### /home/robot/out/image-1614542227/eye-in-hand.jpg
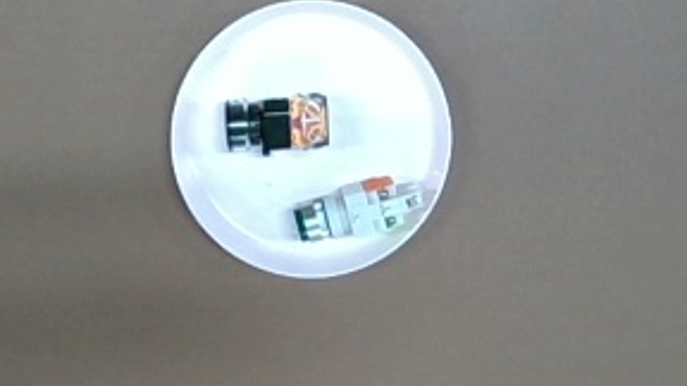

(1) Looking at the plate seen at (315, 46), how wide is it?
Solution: I'd estimate 7.3 in.
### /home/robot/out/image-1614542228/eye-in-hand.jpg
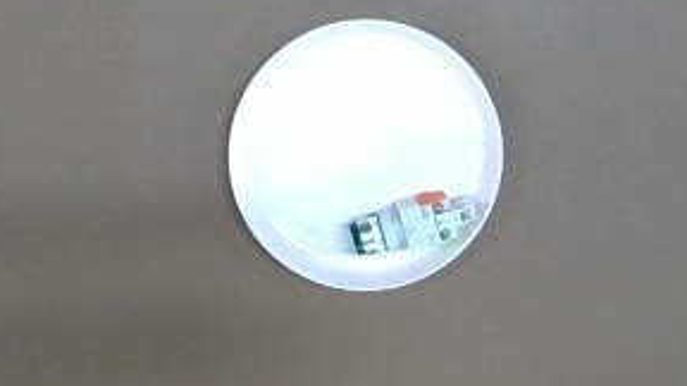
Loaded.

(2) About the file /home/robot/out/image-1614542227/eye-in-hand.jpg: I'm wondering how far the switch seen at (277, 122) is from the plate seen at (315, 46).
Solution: Roughly 2.2 in.
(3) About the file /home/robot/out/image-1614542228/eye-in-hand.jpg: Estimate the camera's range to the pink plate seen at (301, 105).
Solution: Around 25.1 in.
